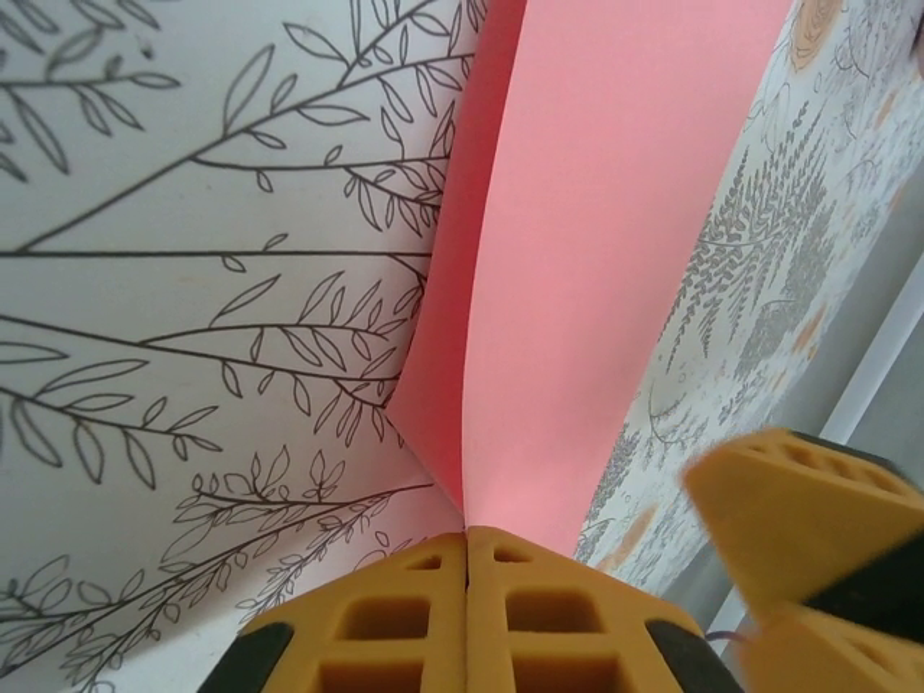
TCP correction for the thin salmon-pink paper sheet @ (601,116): 2.3cm right and 6.6cm up
